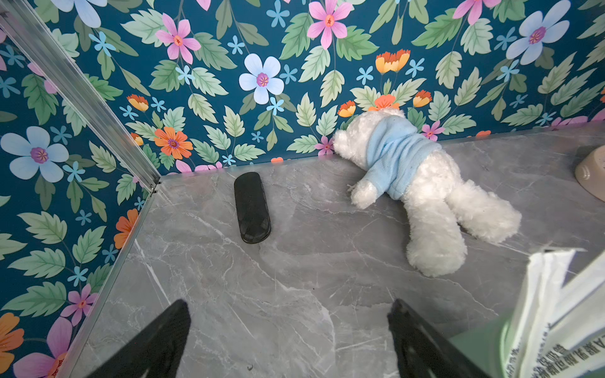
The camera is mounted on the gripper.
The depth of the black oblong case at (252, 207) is 40.4 cm.
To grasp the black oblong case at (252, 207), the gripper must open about 6.1 cm.
